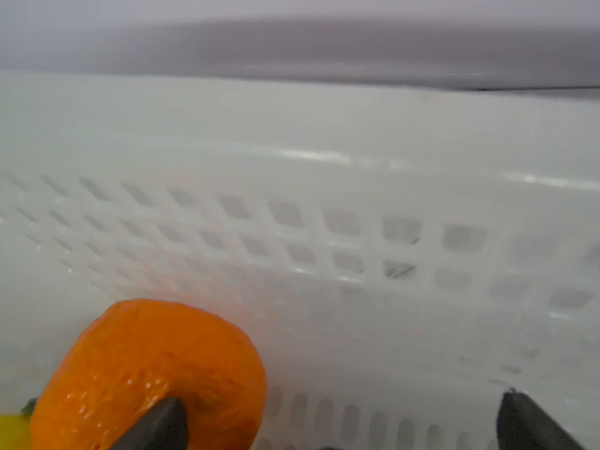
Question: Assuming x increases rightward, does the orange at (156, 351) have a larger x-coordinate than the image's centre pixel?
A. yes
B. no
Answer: B

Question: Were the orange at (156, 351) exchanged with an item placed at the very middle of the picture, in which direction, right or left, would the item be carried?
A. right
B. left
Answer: B

